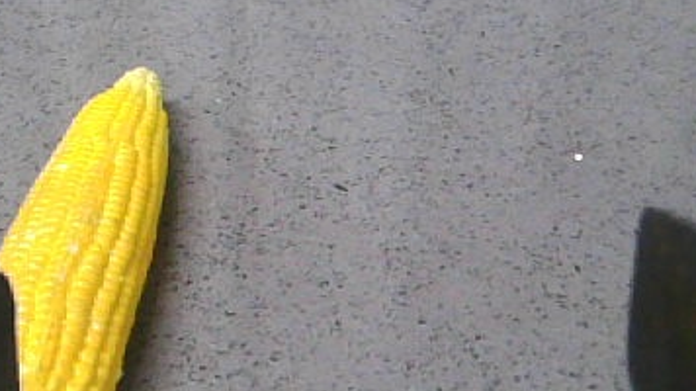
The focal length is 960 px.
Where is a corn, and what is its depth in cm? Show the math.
Position in the image: (75, 253)
Edges: (0, 247), (141, 285)
Apparent span = sqrt((141 - 0)^2 + (285 - 247)^2) = 146 px
Physical span: about 4.9 cm
Distance from the camera = focal length * physical span / apparent span = 960 * 4.9 / 146 = 32.2 cm
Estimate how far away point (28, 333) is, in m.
0.292
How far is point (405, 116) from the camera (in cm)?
44.7
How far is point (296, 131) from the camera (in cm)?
43.8
